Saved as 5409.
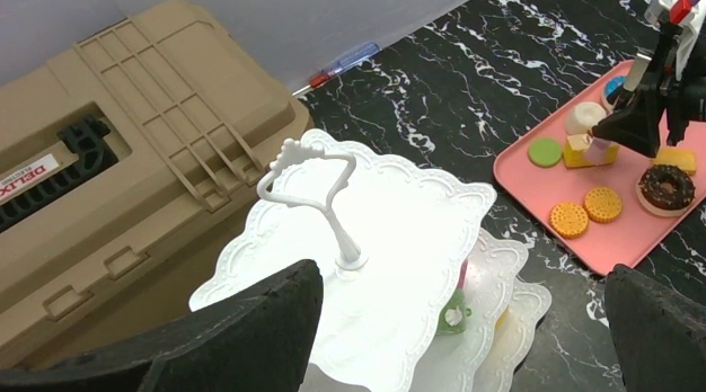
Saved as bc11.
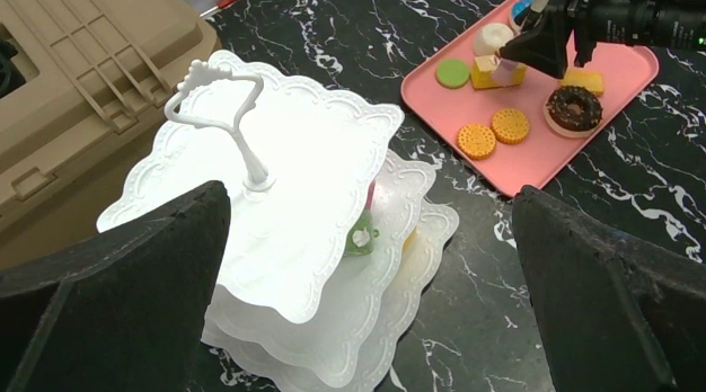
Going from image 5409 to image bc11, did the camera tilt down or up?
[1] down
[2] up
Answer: 1
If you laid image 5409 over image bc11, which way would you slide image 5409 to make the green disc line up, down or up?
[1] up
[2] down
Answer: 1
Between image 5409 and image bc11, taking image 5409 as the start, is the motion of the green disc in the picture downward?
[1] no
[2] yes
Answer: 1
